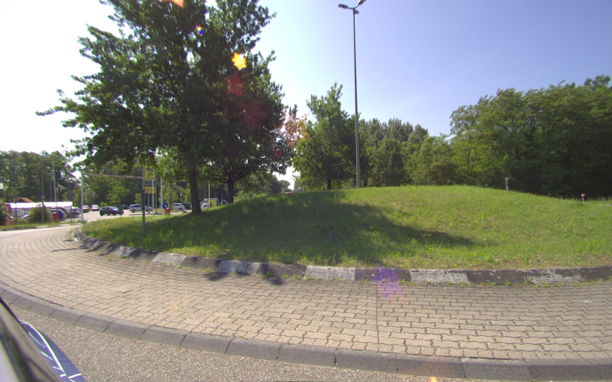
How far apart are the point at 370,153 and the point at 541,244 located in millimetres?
21323

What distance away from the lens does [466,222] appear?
8.32 meters

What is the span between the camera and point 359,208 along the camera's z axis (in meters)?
9.90

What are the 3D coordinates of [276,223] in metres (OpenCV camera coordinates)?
(-0.75, 0.98, 9.47)

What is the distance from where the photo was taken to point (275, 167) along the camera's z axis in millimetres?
23121

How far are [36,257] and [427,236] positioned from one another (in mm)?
8759

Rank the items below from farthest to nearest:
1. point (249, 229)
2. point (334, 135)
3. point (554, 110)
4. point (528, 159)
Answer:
point (528, 159), point (554, 110), point (334, 135), point (249, 229)

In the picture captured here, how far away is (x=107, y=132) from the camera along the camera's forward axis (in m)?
12.2

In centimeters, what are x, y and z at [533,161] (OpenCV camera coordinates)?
(2668, -316, 3651)

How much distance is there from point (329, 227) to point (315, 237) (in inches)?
34.7

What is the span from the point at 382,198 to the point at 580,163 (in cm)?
4224

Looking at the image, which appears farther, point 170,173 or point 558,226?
point 170,173

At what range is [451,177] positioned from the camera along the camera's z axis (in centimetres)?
3375

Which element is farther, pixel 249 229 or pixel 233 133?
pixel 233 133

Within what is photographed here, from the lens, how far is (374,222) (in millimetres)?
8629

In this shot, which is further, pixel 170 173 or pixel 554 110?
pixel 554 110

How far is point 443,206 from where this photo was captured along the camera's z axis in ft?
32.0

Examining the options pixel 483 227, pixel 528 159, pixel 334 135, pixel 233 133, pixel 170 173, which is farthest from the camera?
pixel 528 159

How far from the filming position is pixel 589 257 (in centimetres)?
497

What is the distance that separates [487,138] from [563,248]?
147ft

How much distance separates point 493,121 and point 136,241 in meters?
43.6

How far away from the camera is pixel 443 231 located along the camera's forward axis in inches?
294

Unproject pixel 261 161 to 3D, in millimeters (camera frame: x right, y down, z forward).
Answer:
(-2955, -2030, 23411)
